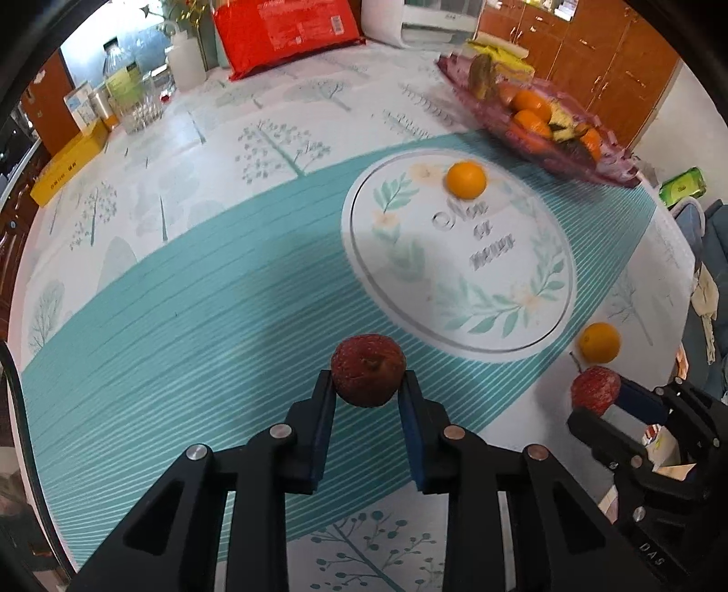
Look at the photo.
Input: is the printed words at pixel (478, 237) behind the spot at (281, 104) depth-wise
Output: No.
Input: How far is the printed words at pixel (478, 237) away from the spot at (214, 109)? A rough figure will do. Tell me briefly.
Output: Around 37 cm.
Input: Which is the more distant of the spot at (220, 432) and the fruit bowl at pixel (546, 132)? Answer in a sentence.
Output: I think the fruit bowl at pixel (546, 132).
Input: Are the camera and the spot at (185, 245) separated by more than 30 cm?
Output: No.
Input: Work out how far the spot at (220, 432) is from the fruit bowl at pixel (546, 132). A rough figure will do. Tell me briefly.
Output: Roughly 35 cm in a straight line.
Input: i need the depth for the spot at (547, 367)
A rough figure will do. Answer in a sentence.
Output: It's roughly 16 cm from the lens.
Input: Any idea how far the spot at (271, 248) is from the spot at (185, 245)? A rough figure will do. Tell me briefly.
Output: Looks like 8 cm.
Input: Along the viewing direction, how far away is the spot at (271, 248)? A rough figure will do. Tell me briefly.
Output: Roughly 18 cm from the viewpoint.
